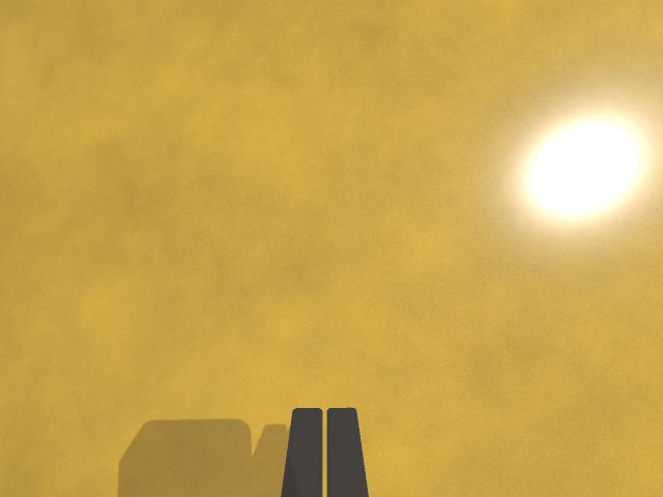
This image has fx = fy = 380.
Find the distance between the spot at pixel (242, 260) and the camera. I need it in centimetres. 15.8cm
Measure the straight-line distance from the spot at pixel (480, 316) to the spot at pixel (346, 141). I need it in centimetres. 8.6cm
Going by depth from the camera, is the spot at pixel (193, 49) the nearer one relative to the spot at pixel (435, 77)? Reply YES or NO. NO
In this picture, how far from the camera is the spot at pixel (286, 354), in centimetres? 14.9cm
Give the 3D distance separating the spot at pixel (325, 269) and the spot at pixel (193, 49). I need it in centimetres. 12.2cm
